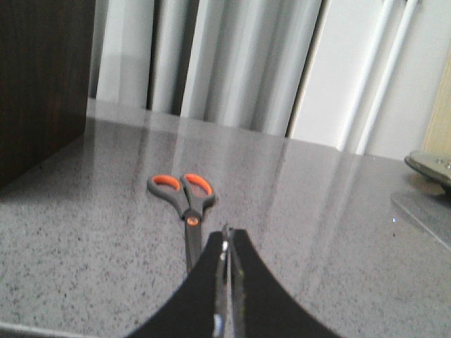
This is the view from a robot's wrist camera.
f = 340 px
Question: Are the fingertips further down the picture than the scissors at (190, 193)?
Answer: Yes.

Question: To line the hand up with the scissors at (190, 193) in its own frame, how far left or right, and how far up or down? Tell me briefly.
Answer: The gripper should go 4.0 cm left and 10.3 cm down.

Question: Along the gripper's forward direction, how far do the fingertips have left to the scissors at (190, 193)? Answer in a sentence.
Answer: Ignoring sideways offset, the scissors at (190, 193) is ahead of the fingertips along the gripper's pointing direction by 26.0 cm.

